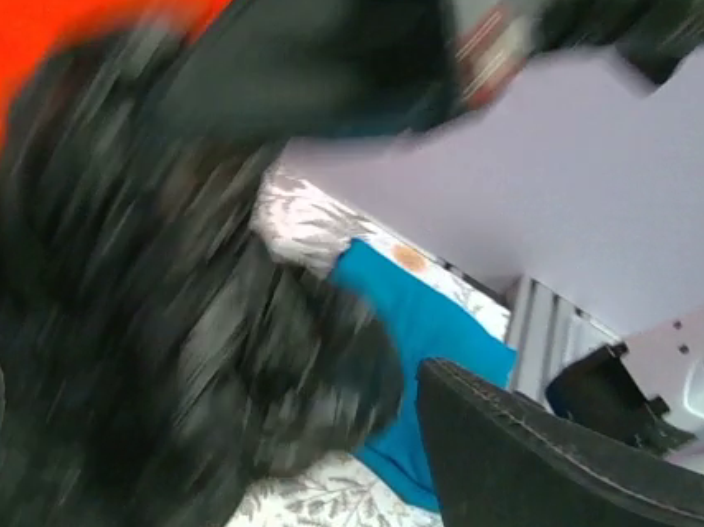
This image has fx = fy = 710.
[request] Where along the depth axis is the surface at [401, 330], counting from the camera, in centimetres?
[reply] The camera is 65.9cm from the surface at [401, 330].
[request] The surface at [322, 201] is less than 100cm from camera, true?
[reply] Yep.
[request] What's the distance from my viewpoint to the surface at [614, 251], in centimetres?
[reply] I'd say 84.1cm.
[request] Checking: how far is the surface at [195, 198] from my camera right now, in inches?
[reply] 7.2in from the camera.
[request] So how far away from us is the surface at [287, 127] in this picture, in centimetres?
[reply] Its depth is about 19.2cm.
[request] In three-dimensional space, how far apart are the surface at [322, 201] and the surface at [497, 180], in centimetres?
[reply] ~19.7cm
